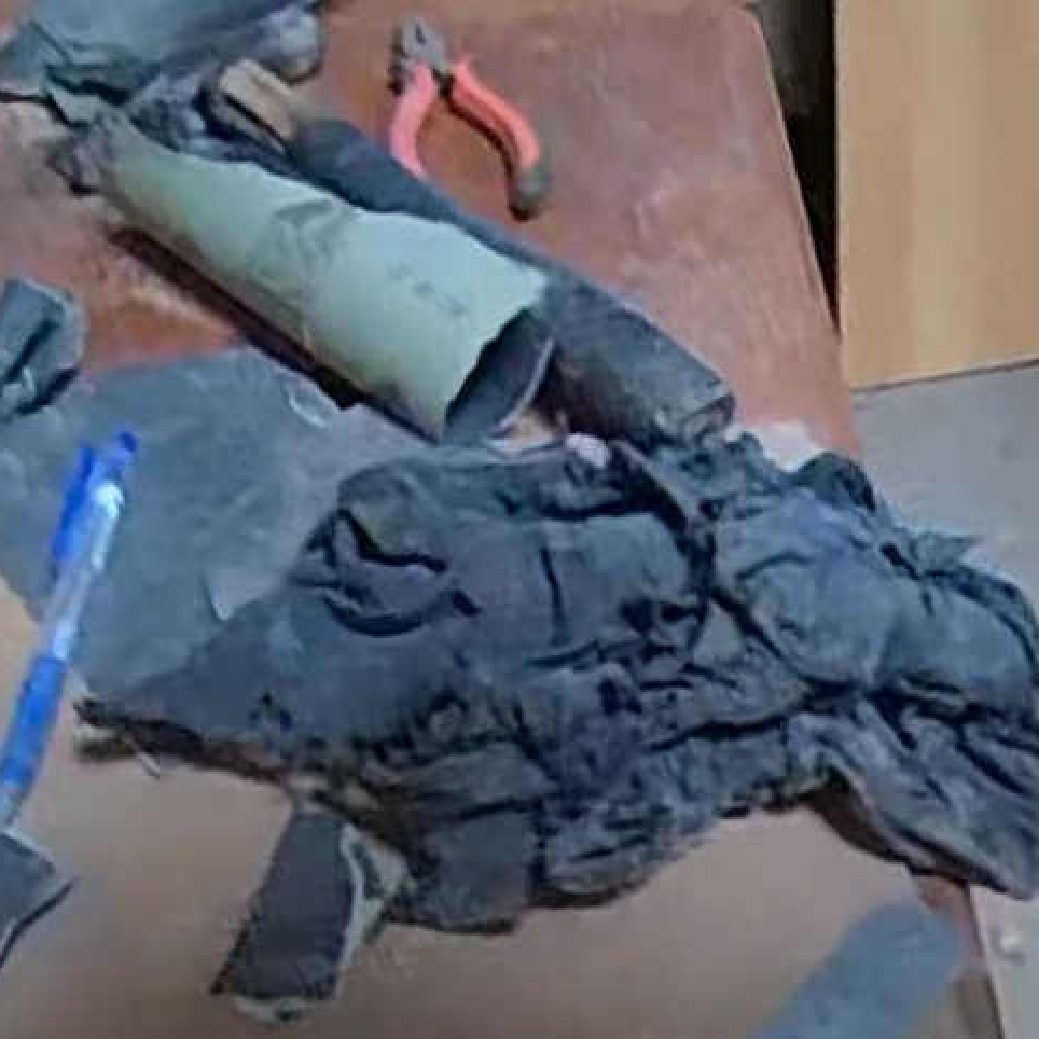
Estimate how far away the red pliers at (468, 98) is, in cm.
61.1
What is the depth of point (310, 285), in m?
0.51
